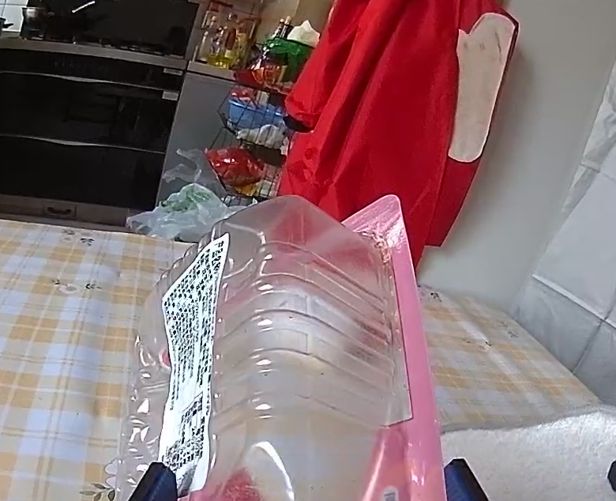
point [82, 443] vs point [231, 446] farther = point [82, 443]
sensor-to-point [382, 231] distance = 17 centimetres
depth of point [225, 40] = 208 centimetres
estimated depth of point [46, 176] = 197 centimetres
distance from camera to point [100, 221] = 212 centimetres
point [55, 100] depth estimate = 185 centimetres
